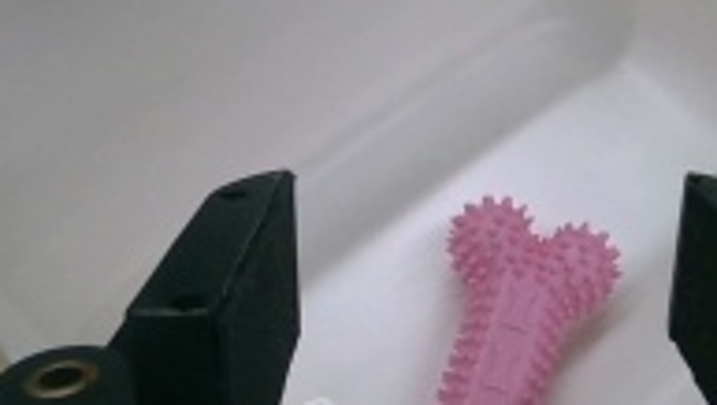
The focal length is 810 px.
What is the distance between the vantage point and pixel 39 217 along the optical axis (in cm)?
22.6

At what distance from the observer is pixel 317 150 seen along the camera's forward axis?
305 mm

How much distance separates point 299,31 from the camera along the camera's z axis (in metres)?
0.26

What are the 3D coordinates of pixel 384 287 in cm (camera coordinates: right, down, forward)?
(1.0, 3.1, 29.0)

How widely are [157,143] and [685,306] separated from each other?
0.600 feet

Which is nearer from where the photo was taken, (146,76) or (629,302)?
(146,76)

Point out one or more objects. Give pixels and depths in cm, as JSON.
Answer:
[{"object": "white bin", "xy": [83, 61], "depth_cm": 21.1}, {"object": "pink spiky bone toy", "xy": [499, 391], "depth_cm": 24.0}]

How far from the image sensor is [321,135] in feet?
0.99

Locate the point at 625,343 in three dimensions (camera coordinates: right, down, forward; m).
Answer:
(0.093, 0.049, 0.276)

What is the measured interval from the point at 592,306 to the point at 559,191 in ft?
0.15

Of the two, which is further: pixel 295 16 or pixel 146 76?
pixel 295 16

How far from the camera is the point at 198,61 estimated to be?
0.24 m

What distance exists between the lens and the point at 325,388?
27.5 cm

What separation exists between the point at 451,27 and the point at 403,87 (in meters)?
0.03

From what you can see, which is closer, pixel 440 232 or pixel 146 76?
pixel 146 76

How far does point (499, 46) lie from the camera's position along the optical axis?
1.065ft

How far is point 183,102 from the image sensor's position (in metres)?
0.25

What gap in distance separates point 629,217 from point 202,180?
6.16 inches
